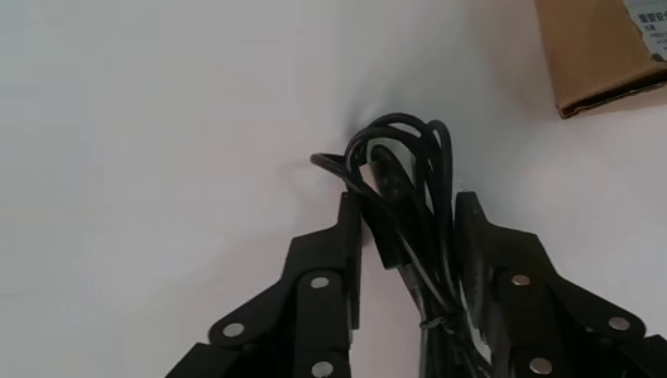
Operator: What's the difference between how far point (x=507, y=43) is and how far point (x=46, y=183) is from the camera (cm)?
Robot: About 3.8 cm.
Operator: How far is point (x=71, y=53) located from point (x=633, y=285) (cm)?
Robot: About 19.9 cm.
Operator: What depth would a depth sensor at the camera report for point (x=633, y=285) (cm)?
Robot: About 19.4 cm.
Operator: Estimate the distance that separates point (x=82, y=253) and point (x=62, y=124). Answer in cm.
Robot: About 3.5 cm.
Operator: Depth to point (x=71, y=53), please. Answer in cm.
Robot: About 15.5 cm.
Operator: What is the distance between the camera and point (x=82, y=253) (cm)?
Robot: About 15.2 cm.
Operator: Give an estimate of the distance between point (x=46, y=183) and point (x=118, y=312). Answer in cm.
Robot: About 3.9 cm.
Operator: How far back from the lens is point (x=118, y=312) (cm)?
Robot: About 15.4 cm.
